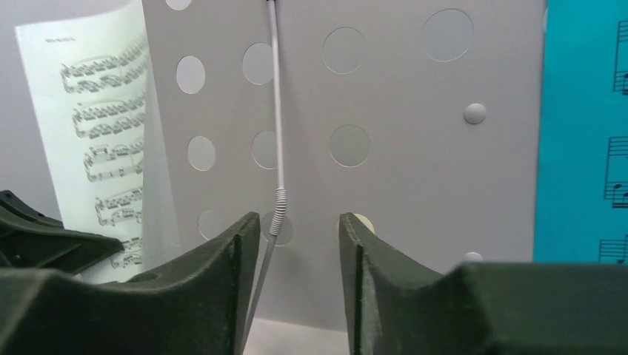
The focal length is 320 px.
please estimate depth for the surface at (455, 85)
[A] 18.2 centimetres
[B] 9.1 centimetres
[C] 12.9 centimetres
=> C
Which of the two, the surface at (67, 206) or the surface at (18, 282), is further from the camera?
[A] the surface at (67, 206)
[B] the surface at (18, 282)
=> A
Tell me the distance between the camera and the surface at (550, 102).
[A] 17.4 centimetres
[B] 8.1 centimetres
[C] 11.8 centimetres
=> C
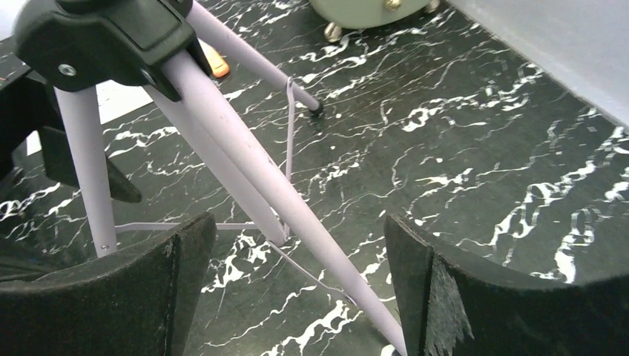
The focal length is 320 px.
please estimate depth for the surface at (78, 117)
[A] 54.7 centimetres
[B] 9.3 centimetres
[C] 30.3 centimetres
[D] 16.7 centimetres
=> D
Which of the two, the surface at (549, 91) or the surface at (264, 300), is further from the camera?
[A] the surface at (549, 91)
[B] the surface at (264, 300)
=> A
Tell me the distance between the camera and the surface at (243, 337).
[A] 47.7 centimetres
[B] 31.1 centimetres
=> B
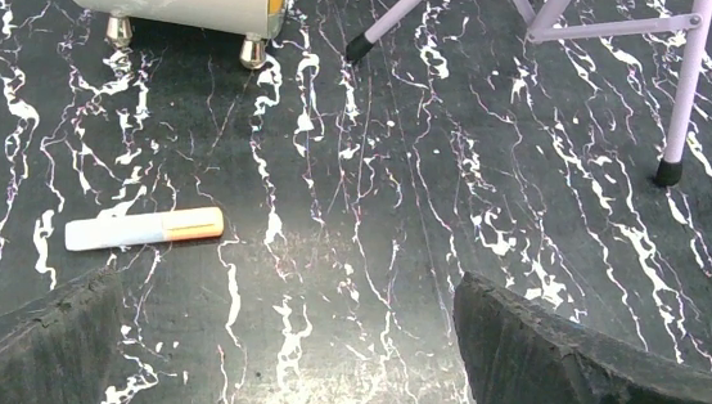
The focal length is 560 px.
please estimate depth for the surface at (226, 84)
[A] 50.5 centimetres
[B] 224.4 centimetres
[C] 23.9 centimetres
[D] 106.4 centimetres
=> A
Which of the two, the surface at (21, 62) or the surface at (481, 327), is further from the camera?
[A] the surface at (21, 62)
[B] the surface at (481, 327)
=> A
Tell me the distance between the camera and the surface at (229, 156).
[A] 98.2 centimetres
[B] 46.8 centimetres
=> B
